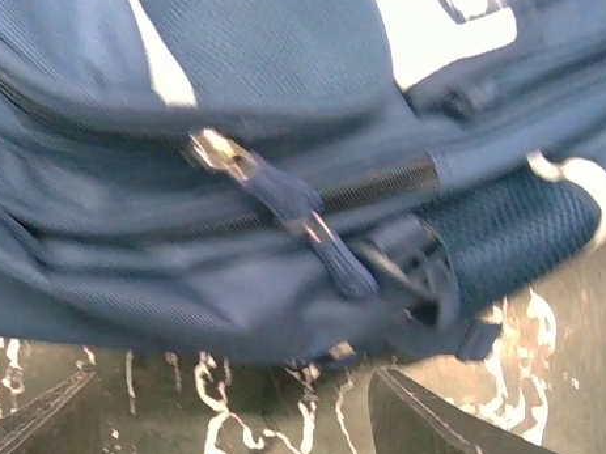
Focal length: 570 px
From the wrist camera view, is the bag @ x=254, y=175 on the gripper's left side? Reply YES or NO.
NO
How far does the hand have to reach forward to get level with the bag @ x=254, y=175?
Looks like 0.046 metres.
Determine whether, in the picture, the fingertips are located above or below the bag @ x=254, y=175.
In the picture, the fingertips are below the bag @ x=254, y=175.
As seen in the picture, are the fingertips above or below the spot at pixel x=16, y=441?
In the picture, the fingertips are above the spot at pixel x=16, y=441.
